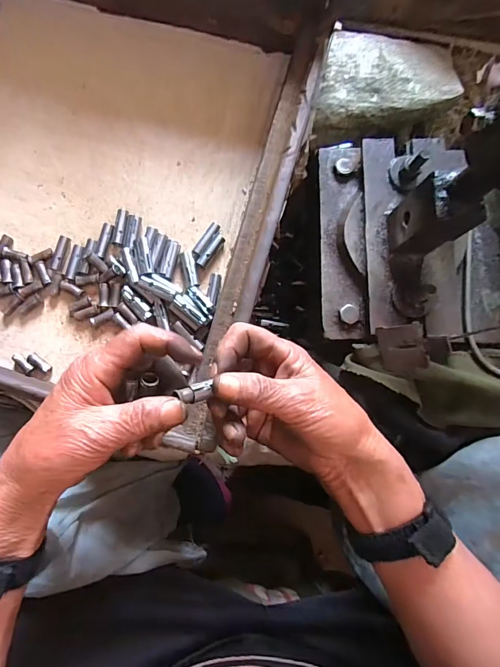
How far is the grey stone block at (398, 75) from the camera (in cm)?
39.6
